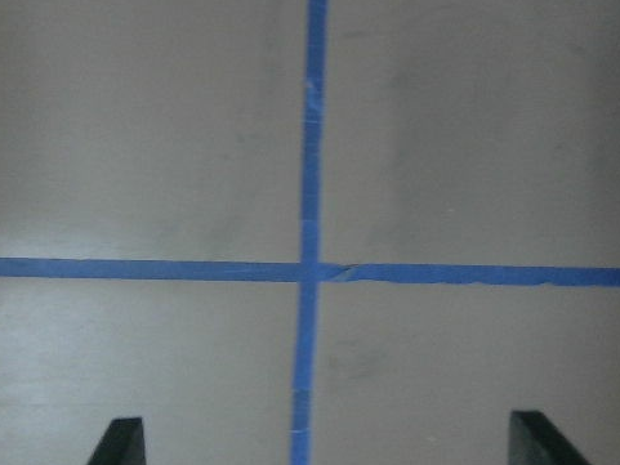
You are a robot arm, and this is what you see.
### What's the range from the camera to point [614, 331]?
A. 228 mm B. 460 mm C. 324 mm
C

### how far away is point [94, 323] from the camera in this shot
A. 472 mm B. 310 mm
B

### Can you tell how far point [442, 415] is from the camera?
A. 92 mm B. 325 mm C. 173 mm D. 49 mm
B

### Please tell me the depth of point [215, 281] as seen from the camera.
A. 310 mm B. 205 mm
A

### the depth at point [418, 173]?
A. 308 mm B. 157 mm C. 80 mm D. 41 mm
A

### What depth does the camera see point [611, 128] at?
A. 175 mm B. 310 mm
B

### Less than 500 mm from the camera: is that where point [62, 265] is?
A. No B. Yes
B

